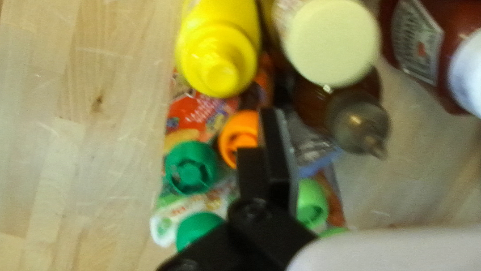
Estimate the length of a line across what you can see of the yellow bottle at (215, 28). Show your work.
Real size ~ 4.5 cm
Opposite edges: (182, 23), (260, 37)
Apparent size = sqrt((260 - 182)**2 + (37 - 23)**2) = 79 px
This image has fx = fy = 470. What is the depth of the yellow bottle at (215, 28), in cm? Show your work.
Depth = focal length * real size / apparent size = 470 * 4.5 / 79 = 26.8 cm
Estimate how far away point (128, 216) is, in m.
0.455
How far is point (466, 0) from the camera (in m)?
0.278
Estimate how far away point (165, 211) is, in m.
0.310
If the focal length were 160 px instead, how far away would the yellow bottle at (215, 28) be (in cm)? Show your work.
Depth = focal length * real size / apparent size = 160 * 4.5 / 79 = 9.1 cm
